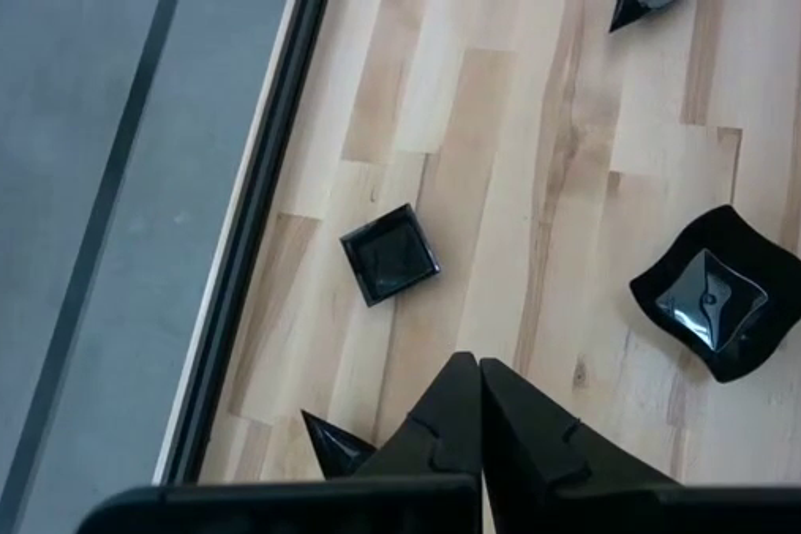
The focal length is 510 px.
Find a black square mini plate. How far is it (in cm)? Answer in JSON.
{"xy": [392, 259], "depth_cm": 39.9}
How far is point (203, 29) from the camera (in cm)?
159.7
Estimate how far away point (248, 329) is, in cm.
42.4
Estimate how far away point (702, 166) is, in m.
0.370
